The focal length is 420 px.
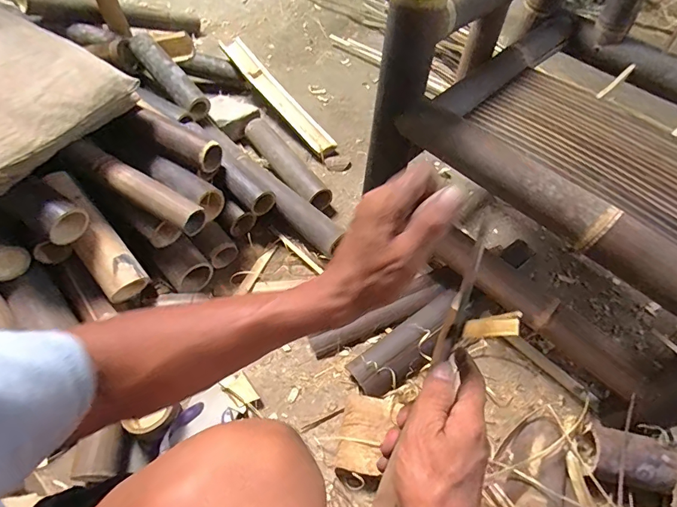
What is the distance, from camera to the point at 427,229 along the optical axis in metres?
0.295

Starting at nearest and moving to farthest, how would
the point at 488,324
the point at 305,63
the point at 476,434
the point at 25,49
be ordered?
the point at 476,434 → the point at 488,324 → the point at 25,49 → the point at 305,63

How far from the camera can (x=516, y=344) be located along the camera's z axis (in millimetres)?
782

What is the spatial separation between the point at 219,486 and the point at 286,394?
0.516 metres

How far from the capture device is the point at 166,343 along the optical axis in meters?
0.336

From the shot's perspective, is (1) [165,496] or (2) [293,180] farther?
(2) [293,180]

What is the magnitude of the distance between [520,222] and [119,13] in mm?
1175

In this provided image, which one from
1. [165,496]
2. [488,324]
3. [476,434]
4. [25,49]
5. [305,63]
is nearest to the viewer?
[165,496]

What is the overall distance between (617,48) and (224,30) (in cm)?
112.5

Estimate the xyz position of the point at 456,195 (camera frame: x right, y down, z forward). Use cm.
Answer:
(8.3, -4.0, 29.2)

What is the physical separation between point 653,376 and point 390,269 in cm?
60.0

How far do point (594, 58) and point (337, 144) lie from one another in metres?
0.570

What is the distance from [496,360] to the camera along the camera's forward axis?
0.769 m

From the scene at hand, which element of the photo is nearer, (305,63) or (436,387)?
(436,387)

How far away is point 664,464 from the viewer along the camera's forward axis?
59.6cm

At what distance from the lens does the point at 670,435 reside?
625mm

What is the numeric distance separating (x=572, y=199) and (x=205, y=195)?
553mm

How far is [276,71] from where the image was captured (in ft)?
4.077

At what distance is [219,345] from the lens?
33.6 cm

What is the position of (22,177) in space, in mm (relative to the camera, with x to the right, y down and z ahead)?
(-464, -112, 613)

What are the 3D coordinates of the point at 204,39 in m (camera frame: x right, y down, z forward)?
(-0.429, -0.686, 1.340)

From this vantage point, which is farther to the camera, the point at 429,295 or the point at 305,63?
the point at 305,63

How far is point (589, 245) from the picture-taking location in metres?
0.534
